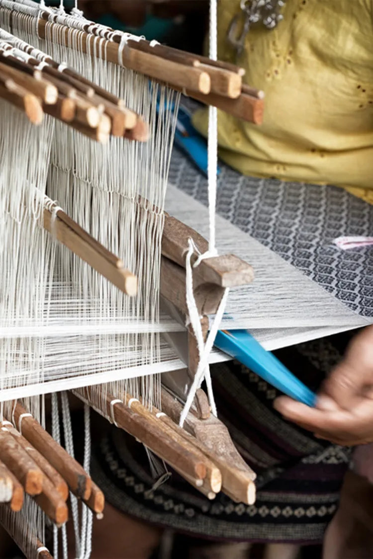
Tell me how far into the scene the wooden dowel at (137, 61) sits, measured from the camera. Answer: 956 mm.
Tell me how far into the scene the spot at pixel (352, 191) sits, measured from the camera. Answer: 1459 mm.
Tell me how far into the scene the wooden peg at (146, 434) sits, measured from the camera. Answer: 1021 mm.
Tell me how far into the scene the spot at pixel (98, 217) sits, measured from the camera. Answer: 1088 mm.
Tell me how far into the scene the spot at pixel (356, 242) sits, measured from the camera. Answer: 1307 mm.
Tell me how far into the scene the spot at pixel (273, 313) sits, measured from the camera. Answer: 1111 mm.
